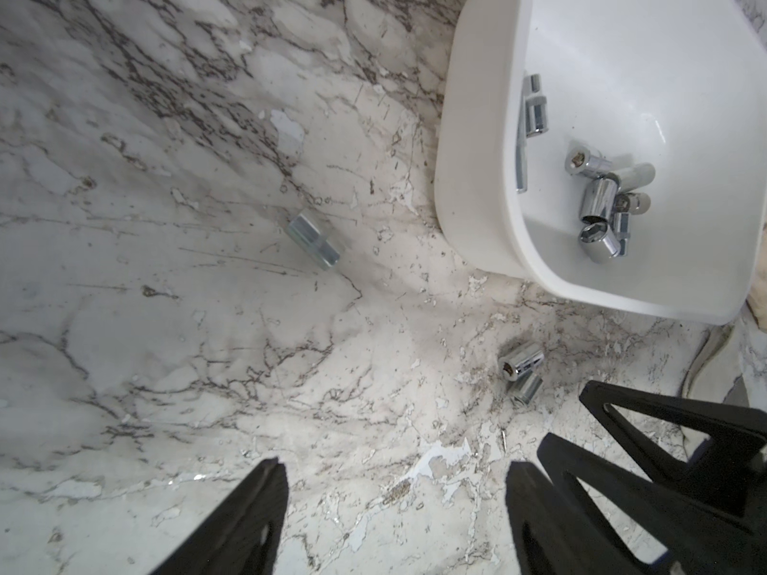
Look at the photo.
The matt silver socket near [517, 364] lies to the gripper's right.
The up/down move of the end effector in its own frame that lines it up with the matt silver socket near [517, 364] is 1.5 in down.
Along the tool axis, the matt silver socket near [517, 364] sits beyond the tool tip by 3.8 in.
